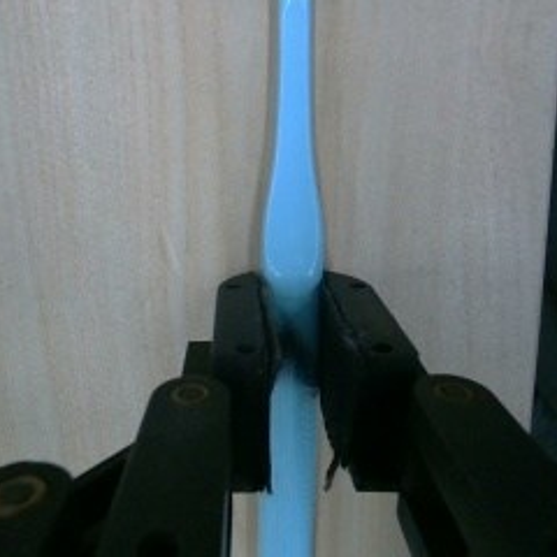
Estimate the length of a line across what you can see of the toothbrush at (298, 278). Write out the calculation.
Real size ~ 1.0 cm
Edges: (265, 278), (320, 278)
Apparent size = 320 - 265 = 55 px
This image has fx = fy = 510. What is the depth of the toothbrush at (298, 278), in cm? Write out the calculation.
Depth = focal length * real size / apparent size = 510 * 1.0 / 55 = 9.3 cm
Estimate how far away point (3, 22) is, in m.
0.097
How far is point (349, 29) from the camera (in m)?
0.098
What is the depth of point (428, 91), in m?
0.100
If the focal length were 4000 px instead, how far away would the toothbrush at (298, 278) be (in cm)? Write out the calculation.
Depth = focal length * real size / apparent size = 4000 * 1.0 / 55 = 72.7 cm
